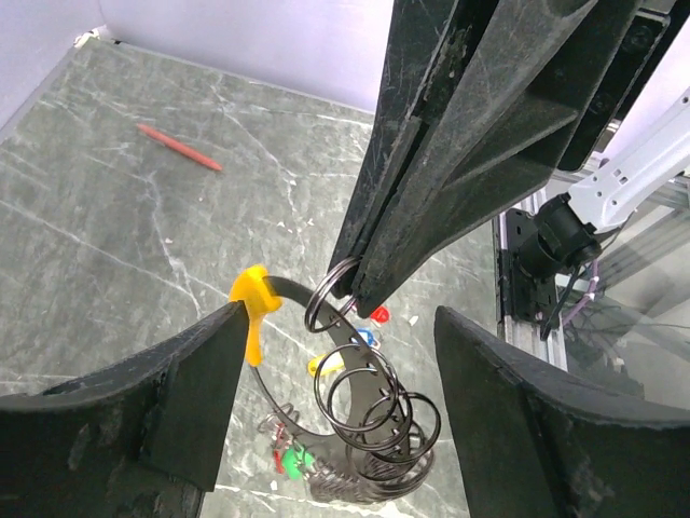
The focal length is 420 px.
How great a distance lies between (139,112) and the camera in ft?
2.08

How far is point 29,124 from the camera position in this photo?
582mm

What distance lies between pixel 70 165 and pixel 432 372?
55.1cm

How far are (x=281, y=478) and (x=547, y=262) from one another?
0.44 meters

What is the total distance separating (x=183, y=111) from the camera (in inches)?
25.71

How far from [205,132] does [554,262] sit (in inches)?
21.32

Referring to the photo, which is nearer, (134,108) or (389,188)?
(389,188)

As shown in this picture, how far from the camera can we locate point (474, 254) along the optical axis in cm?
63.4

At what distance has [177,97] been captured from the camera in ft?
2.18

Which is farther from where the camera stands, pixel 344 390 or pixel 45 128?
pixel 45 128

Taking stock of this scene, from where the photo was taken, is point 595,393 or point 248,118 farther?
point 248,118

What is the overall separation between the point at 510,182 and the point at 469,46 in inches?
1.94

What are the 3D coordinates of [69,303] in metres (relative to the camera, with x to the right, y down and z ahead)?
(-0.312, 0.048, 0.475)

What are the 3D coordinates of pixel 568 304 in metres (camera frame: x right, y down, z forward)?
(0.339, 0.065, 0.633)

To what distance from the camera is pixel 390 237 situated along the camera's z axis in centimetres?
9.9

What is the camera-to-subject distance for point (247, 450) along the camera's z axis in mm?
440

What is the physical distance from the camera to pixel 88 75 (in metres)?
0.65
